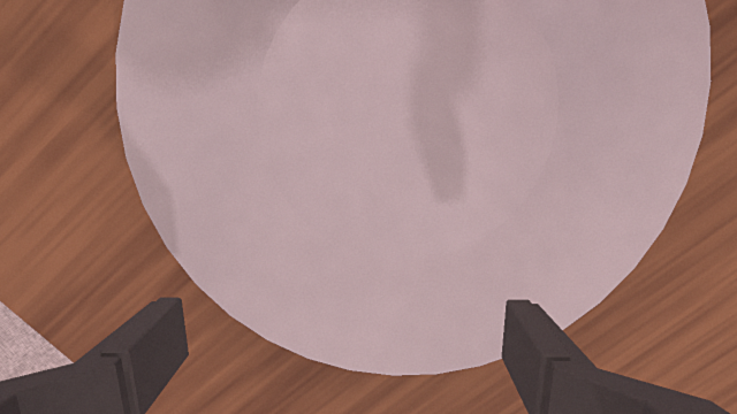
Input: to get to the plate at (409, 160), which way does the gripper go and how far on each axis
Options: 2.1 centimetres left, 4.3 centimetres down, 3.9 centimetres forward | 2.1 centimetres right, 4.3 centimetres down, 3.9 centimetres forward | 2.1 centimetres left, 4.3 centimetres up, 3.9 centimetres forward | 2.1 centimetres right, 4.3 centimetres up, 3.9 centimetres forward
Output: 2.1 centimetres right, 4.3 centimetres up, 3.9 centimetres forward
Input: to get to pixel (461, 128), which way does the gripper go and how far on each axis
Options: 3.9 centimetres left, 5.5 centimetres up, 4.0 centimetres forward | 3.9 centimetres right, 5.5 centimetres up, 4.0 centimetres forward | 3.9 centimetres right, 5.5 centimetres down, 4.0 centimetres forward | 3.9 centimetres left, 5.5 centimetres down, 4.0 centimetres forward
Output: 3.9 centimetres right, 5.5 centimetres up, 4.0 centimetres forward
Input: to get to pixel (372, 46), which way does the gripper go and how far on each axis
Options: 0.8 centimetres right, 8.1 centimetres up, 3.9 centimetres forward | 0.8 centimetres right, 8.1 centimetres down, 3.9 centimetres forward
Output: 0.8 centimetres right, 8.1 centimetres up, 3.9 centimetres forward
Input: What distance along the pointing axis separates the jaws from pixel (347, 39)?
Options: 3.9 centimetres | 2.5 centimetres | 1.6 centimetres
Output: 3.9 centimetres
